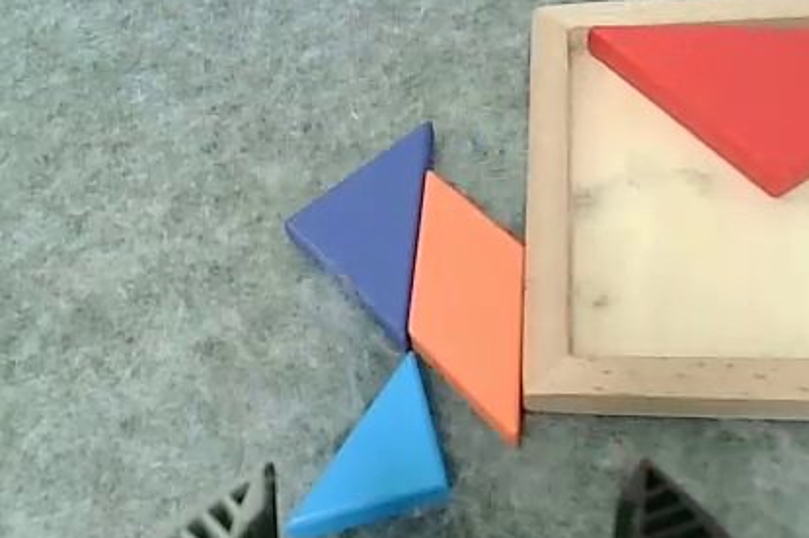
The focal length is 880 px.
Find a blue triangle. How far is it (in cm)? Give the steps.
Location: (375, 461)
Edge pixels: (344, 441), (431, 504)
Span in the image = √((431 − 344)² + (504 − 441)²) = 107 px
True span ≈ 2.2 cm
Depth = focal length × true span ÷ span in the image = 880 × 2.2 ÷ 107 = 18.1 cm
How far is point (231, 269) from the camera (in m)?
0.22
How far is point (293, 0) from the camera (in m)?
0.27
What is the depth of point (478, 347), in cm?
19.2
